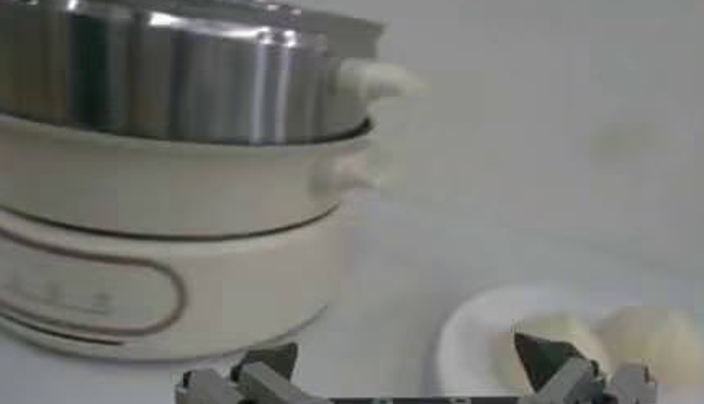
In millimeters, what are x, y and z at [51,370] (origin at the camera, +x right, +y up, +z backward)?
(-178, -100, -325)

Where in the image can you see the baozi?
(655, 342)

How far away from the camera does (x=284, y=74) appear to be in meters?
0.293

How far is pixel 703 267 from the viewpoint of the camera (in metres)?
0.615

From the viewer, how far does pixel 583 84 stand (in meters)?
0.607

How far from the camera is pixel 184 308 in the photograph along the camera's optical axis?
0.321m

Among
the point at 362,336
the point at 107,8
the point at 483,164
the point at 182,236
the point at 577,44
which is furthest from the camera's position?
the point at 483,164

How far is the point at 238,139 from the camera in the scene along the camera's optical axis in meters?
0.292

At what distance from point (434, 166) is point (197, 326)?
0.425 m

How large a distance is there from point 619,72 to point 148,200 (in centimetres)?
52.7

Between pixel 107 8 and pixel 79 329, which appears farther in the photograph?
pixel 79 329

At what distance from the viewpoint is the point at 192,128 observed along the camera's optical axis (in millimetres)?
280

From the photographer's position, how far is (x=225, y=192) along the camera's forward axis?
0.306 m

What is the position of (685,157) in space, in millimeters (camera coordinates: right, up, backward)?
(381, 51, -594)

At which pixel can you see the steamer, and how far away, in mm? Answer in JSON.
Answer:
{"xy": [141, 62], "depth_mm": 263}

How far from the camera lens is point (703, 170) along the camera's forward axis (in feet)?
1.939

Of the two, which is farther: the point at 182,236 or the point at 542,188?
the point at 542,188

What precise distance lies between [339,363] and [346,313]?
0.231 ft

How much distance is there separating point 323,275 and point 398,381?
0.092m
